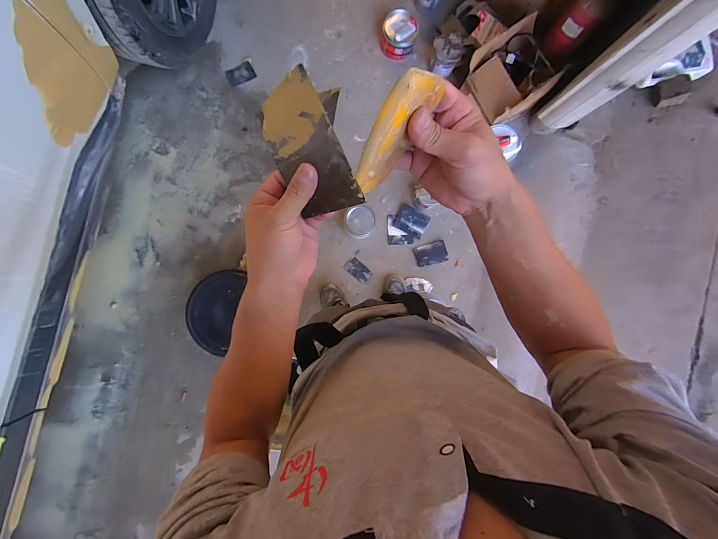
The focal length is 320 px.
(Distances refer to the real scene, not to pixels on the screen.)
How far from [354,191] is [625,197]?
1.77m

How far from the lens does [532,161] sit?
4.818ft

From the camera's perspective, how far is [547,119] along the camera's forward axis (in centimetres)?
133.2

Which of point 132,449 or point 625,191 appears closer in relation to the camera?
point 132,449

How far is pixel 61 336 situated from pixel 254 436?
1080 mm

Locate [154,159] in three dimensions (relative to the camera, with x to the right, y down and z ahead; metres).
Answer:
(-0.881, -0.475, 1.382)

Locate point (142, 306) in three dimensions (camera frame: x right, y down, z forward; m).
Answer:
(-0.930, 0.157, 1.374)

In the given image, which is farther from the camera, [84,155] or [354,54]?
[354,54]

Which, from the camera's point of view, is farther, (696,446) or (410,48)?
(410,48)

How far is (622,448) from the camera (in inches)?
8.97

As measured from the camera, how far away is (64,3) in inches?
29.98

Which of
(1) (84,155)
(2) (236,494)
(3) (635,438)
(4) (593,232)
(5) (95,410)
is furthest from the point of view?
(4) (593,232)

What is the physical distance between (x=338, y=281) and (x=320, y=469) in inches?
47.78

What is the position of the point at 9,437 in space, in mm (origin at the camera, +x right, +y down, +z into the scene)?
(-1009, 485, 926)

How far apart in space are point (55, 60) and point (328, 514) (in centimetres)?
114.0

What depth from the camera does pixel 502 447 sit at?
0.22m

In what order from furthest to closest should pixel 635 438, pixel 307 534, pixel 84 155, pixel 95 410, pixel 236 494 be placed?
pixel 95 410
pixel 84 155
pixel 236 494
pixel 635 438
pixel 307 534

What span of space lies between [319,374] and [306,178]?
235mm

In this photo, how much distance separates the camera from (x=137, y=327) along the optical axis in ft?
4.52

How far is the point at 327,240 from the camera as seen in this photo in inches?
56.13

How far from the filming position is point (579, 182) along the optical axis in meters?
1.42

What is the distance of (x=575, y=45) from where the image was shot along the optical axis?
1.17 meters

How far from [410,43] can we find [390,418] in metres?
1.58
